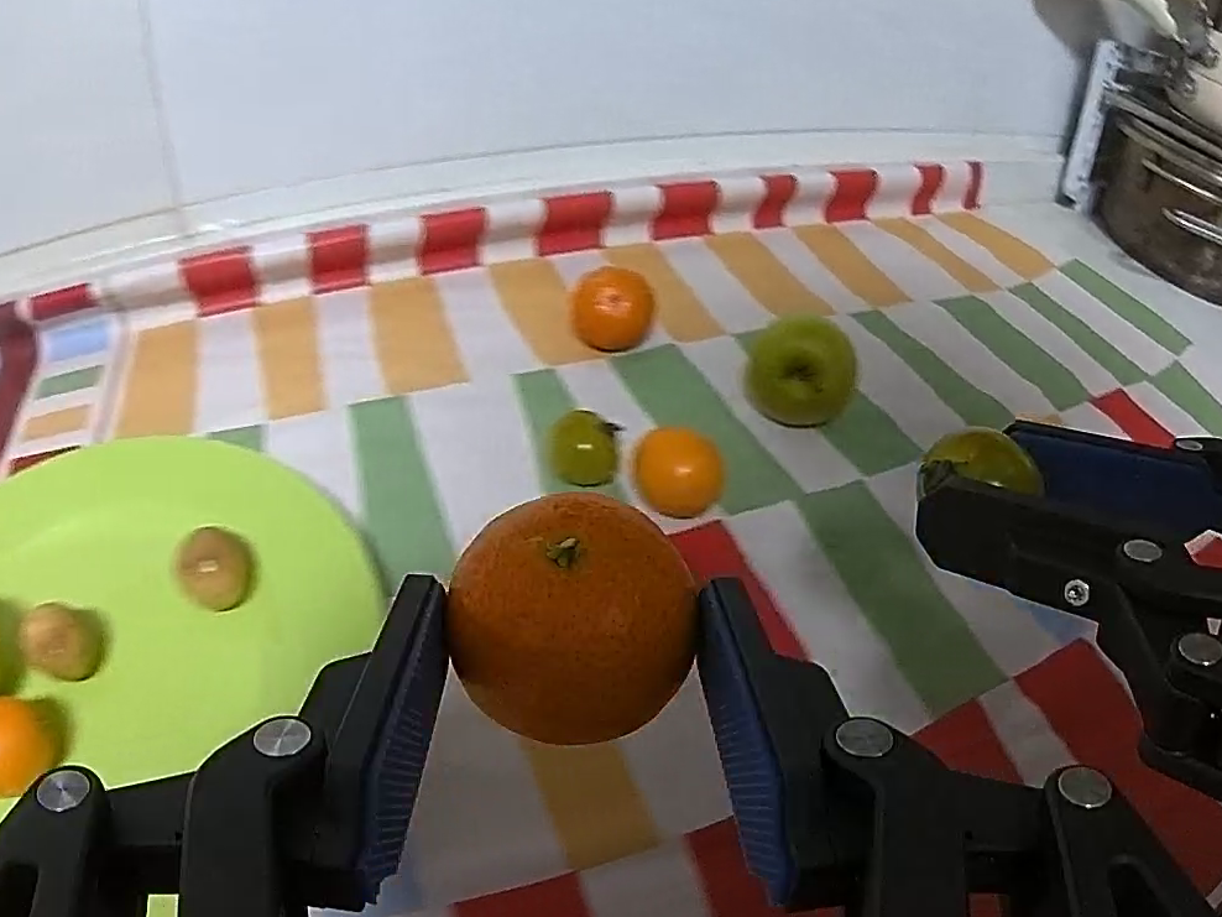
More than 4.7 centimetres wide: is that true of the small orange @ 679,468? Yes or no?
No.
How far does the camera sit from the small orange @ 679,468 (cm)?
27.7 centimetres.
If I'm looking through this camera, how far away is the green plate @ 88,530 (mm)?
260 millimetres.
